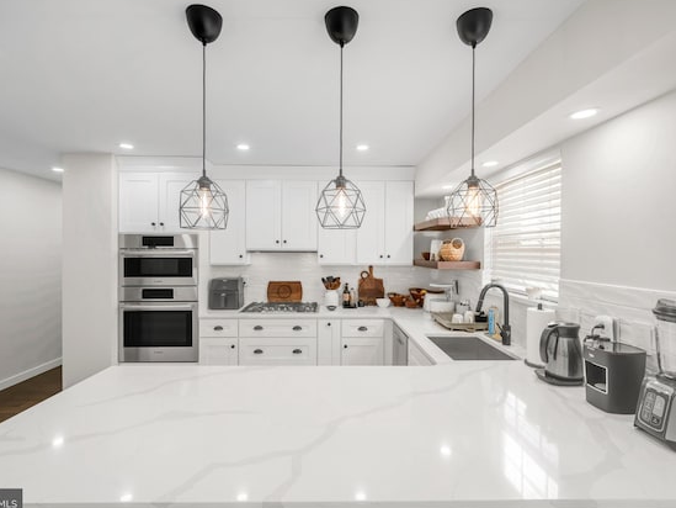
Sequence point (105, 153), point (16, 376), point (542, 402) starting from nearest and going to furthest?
point (542, 402), point (105, 153), point (16, 376)

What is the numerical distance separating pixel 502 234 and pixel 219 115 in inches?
89.2

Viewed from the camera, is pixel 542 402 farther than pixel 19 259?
No

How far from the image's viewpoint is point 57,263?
4508 millimetres

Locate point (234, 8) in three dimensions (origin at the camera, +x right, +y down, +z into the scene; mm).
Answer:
(-396, -937, 1290)

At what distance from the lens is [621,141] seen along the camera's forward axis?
4.95 feet

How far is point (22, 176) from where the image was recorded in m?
3.98

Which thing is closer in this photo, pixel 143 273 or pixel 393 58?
pixel 393 58

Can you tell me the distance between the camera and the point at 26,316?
4.07 metres

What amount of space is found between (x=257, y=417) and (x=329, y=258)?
2583mm

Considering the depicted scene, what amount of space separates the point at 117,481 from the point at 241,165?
319 centimetres

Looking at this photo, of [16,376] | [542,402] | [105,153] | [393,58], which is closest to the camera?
[542,402]

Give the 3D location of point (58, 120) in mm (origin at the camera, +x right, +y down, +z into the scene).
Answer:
(-1978, -944, 2365)

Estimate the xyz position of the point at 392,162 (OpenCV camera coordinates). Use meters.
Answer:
(0.55, -0.94, 3.51)

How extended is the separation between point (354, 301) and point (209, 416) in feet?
9.10

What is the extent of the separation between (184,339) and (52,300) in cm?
248

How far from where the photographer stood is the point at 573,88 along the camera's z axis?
1323 millimetres

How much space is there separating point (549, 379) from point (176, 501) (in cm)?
146

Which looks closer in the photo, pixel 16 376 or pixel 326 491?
pixel 326 491

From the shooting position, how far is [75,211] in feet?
10.5

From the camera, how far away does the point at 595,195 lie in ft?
5.43

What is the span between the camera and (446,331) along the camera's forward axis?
8.79ft

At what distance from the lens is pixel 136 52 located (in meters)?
1.57
